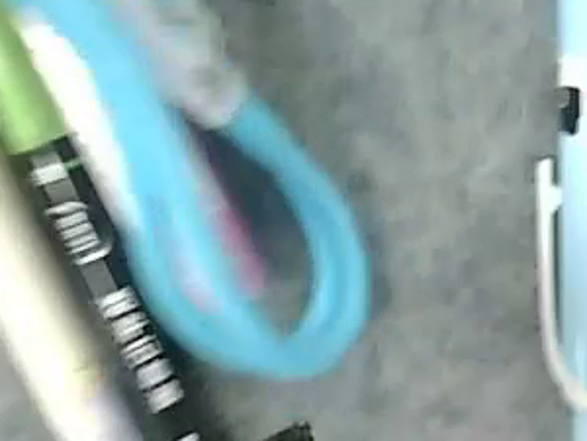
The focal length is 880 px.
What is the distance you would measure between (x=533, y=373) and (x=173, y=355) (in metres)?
0.073

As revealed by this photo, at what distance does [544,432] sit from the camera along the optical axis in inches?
7.00

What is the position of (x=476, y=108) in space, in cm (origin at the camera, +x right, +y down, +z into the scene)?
(3.5, -2.1, 17.0)

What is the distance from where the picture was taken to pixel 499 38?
168 mm

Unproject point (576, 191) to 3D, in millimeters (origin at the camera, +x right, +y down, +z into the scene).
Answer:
(54, -6, 167)

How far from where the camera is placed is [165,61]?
150 millimetres

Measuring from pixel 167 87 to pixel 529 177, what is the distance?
2.77 inches

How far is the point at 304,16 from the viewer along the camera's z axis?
0.554 feet

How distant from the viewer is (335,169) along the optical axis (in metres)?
0.173

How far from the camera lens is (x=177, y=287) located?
159mm

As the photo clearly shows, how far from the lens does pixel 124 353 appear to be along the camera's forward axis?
0.587 ft

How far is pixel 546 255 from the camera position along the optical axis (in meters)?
0.172

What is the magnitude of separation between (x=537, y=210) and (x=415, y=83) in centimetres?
3.4

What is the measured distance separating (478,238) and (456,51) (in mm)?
36

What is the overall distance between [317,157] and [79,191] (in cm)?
4.5

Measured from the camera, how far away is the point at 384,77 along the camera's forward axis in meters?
0.170

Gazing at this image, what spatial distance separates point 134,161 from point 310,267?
4.2 centimetres

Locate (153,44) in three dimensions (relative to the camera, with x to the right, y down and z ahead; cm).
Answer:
(-2.2, -2.8, 14.9)
